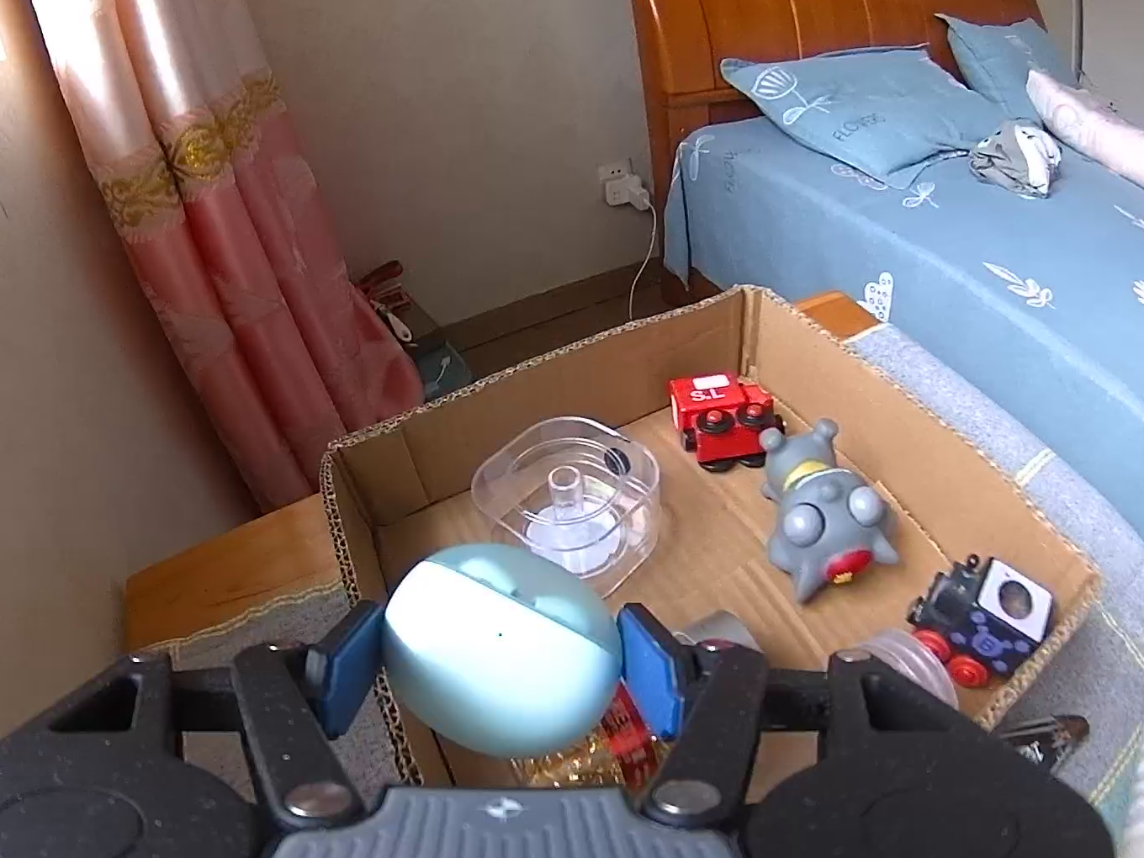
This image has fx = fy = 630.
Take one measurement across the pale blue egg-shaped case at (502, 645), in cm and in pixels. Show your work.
Real size ≈ 4.9 cm
Endpoints: (451, 741), (548, 560)
Size in pixels = sqrt((548 - 451)^2 + (741 - 560)^2) = 205 px
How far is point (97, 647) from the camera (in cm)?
29.7
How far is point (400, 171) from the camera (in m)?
1.15
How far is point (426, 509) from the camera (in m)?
0.33
